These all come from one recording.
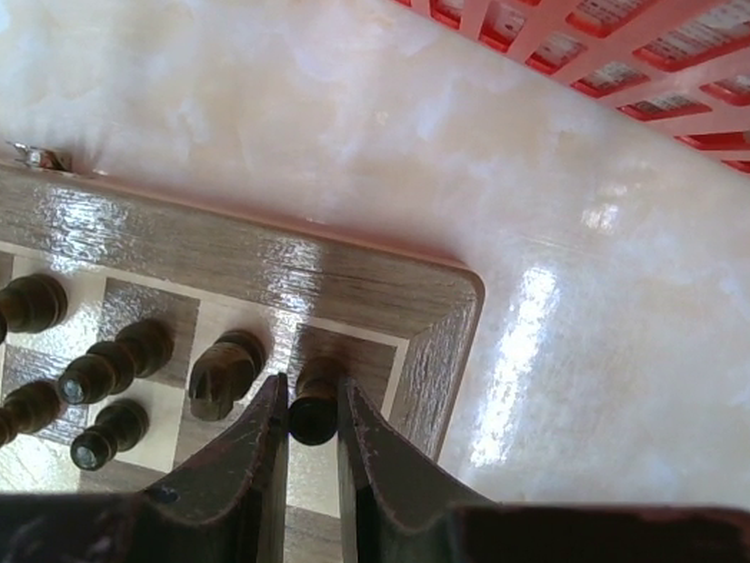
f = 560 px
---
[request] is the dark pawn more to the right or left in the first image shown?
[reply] left
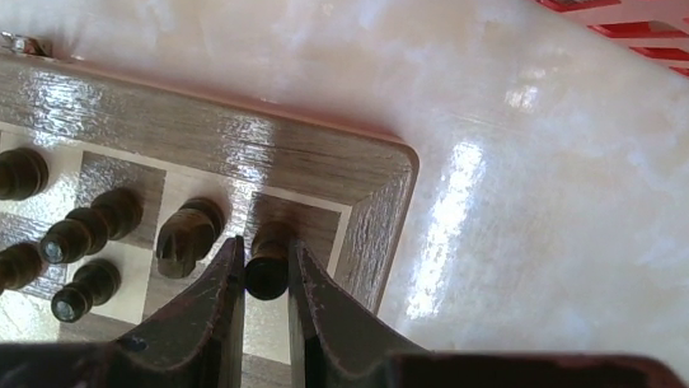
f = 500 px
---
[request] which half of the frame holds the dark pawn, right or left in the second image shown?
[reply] left
